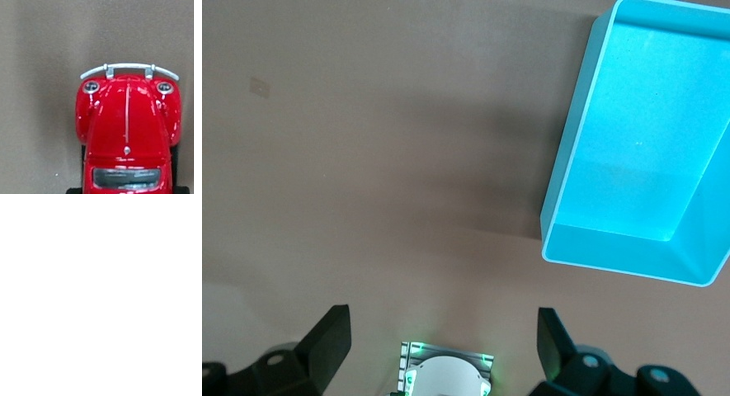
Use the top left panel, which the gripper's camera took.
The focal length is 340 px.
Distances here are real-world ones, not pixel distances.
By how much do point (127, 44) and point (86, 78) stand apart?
0.02 metres

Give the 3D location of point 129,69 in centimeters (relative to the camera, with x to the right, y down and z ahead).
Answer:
(1.5, -1.3, 15.5)

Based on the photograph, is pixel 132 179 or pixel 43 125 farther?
pixel 43 125

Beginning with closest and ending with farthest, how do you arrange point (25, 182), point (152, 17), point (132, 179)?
point (132, 179) → point (152, 17) → point (25, 182)

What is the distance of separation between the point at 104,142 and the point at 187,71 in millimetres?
52

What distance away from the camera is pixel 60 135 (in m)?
0.17

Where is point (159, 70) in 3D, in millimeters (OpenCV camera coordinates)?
(28, -12, 151)

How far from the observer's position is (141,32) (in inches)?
5.98

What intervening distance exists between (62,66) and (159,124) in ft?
0.18

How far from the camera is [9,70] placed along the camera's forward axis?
163mm

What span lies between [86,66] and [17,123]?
0.138 ft

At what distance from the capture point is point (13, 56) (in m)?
0.16

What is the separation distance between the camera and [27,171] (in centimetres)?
17.1

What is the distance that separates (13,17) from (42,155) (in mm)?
65

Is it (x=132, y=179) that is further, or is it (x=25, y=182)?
(x=25, y=182)

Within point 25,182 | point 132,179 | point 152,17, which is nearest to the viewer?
point 132,179

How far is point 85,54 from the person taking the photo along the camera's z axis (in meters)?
0.16

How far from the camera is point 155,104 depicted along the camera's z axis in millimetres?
131

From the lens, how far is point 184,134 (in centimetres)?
15.8

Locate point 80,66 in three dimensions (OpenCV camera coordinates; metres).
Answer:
(-0.007, -0.014, 0.158)

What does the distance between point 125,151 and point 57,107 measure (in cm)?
4.7

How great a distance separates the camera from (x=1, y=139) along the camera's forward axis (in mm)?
170
